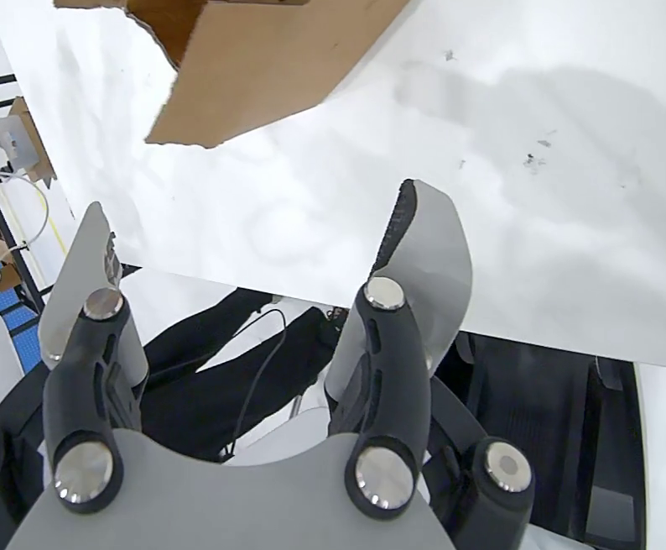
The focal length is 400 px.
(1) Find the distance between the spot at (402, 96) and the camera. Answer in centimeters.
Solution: 18.9 centimeters
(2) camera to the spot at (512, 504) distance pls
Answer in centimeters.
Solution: 8.1 centimeters
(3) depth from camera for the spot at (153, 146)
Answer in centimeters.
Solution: 34.0 centimeters
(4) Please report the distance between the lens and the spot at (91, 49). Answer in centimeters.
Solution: 32.4 centimeters
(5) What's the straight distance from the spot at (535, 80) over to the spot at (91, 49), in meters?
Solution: 0.380 meters
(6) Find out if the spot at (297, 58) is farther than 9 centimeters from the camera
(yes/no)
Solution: yes
